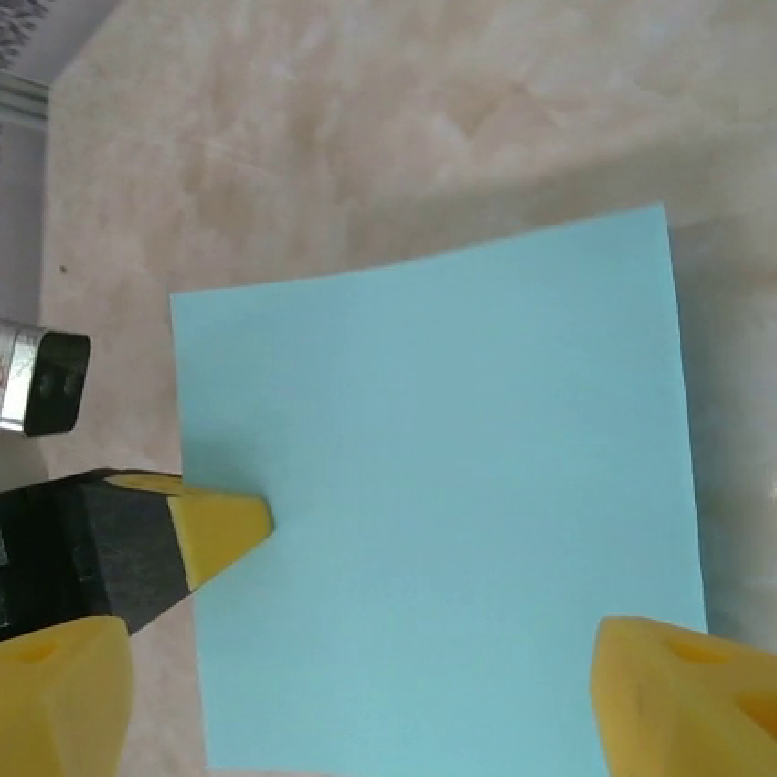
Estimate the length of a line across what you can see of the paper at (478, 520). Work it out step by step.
True size ≈ 14.1 cm
Edges: (270, 539), (692, 501)
Size in the image = √((692 - 270)² + (539 - 501)²) = 424 px
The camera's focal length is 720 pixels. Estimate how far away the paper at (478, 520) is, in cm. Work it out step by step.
Distance = focal length × true size / size in the image = 720 × 14.1 / 424 = 23.9 cm
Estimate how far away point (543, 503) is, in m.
0.217
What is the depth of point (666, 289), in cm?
19.9
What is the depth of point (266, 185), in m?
0.427
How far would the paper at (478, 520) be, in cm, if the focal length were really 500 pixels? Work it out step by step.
Distance = focal length × true size / size in the image = 500 × 14.1 / 424 = 16.6 cm
